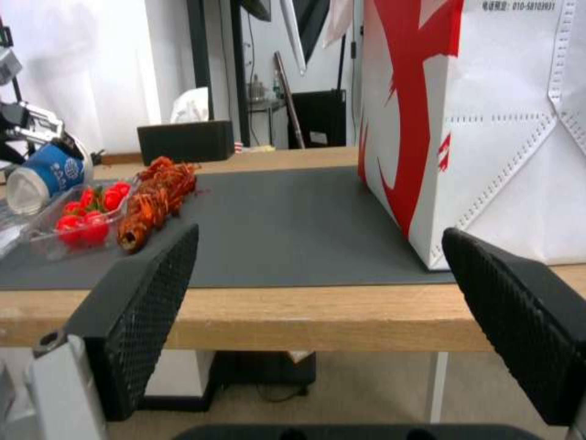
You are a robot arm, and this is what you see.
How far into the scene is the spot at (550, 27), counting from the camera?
Estimated at 8.4 in.
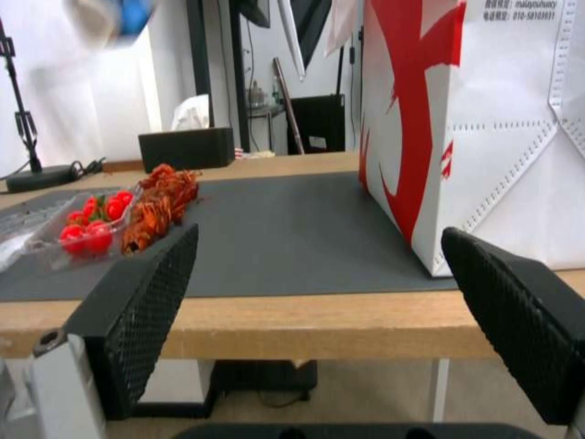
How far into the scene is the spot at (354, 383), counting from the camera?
Estimated at 48.3 in.
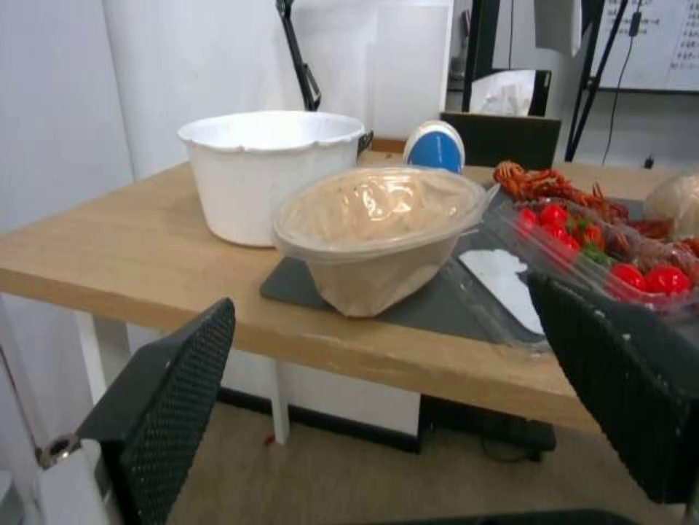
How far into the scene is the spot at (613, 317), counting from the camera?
Estimated at 3.4 in.
